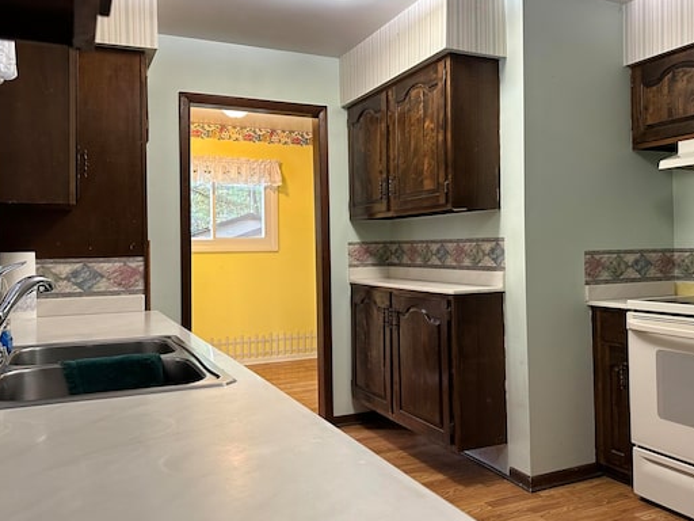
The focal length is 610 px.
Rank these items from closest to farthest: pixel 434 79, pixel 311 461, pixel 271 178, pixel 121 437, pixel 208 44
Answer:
pixel 311 461 < pixel 121 437 < pixel 434 79 < pixel 208 44 < pixel 271 178

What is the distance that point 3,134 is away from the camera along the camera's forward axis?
213 cm

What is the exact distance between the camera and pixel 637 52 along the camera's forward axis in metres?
2.89

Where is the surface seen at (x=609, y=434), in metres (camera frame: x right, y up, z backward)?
(1.21, -0.81, -2.85)

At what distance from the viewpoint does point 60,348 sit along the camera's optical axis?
5.84ft

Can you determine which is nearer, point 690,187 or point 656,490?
point 656,490

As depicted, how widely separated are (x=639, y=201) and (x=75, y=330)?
8.56ft

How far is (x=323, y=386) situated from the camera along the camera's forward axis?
12.5 ft

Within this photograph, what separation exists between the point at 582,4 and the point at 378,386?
7.35ft

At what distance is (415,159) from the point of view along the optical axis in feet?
10.2

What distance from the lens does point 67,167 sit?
7.36 ft

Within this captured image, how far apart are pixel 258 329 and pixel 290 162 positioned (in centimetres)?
164

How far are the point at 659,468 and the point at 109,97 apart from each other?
277cm

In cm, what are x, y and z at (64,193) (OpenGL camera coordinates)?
(-104, 25, -226)

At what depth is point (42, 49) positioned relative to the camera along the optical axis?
7.25ft

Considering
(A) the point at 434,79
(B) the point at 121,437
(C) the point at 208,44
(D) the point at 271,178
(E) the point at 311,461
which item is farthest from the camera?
(D) the point at 271,178

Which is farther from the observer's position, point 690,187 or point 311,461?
point 690,187

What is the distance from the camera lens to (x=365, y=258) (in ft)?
12.8

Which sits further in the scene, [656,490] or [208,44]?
[208,44]

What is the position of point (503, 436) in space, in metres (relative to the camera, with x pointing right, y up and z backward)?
(0.74, -0.82, -2.90)

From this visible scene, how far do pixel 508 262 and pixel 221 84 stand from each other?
1903 millimetres

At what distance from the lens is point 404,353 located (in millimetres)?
3218

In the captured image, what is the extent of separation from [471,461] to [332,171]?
6.06 feet
